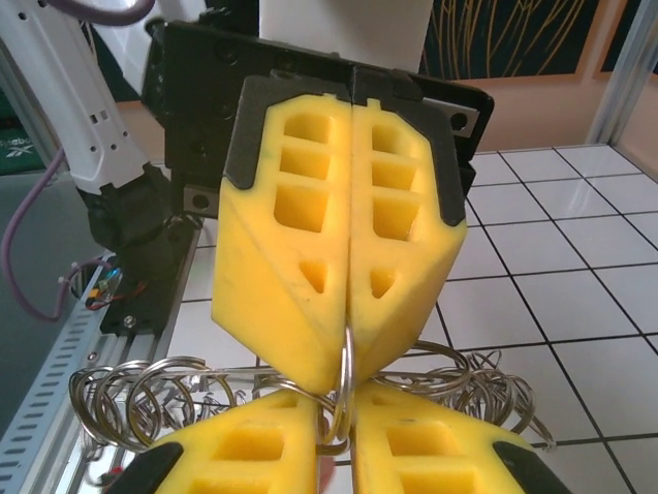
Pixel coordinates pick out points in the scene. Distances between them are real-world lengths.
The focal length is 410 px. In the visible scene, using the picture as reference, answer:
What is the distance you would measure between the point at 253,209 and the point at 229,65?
6.0cm

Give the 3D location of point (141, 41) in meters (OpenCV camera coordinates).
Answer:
(-0.102, -0.111, 0.220)

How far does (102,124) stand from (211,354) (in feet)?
0.82

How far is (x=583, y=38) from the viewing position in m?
0.67

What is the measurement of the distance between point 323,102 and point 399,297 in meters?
0.05

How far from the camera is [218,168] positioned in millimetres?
133

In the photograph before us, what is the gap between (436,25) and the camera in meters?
0.65

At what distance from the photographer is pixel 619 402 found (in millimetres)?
365

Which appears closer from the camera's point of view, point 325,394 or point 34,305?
point 325,394

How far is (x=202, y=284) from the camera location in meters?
0.51

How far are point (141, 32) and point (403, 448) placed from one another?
0.24 meters

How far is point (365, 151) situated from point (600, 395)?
0.41 metres

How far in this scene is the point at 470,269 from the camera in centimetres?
50.4

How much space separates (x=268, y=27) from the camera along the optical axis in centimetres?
12.4

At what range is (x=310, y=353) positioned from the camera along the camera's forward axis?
0.223ft

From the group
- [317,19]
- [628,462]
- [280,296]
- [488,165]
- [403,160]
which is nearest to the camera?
[280,296]

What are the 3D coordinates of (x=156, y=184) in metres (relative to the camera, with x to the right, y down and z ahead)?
(-0.188, -0.068, 0.442)

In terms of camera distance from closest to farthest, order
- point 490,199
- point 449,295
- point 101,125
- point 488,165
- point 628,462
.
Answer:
point 628,462 → point 101,125 → point 449,295 → point 490,199 → point 488,165

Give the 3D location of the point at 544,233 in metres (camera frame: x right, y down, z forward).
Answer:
(0.293, -0.019, 0.551)

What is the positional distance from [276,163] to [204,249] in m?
0.50

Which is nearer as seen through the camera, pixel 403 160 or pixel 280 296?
pixel 280 296

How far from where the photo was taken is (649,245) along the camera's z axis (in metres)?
0.52

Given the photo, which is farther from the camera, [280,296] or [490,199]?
[490,199]
